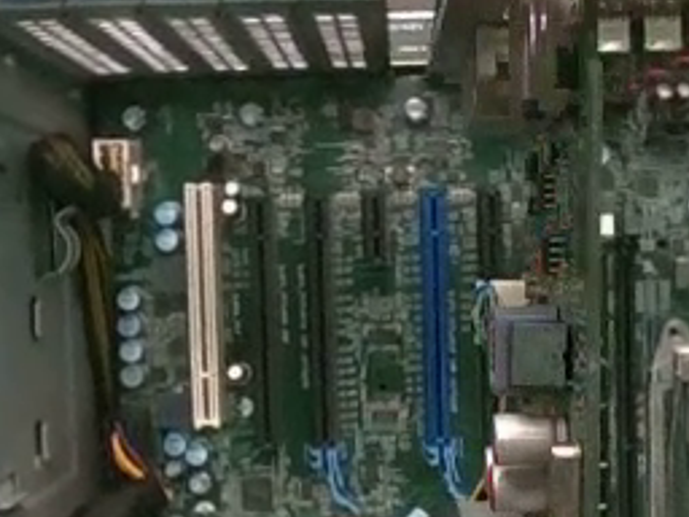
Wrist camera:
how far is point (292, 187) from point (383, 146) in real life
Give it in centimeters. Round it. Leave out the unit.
4
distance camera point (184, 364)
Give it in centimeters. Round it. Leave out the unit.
39
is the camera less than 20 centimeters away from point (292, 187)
no
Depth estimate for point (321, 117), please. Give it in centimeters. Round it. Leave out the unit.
39
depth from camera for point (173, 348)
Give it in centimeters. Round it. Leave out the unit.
39
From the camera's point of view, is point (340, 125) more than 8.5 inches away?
yes
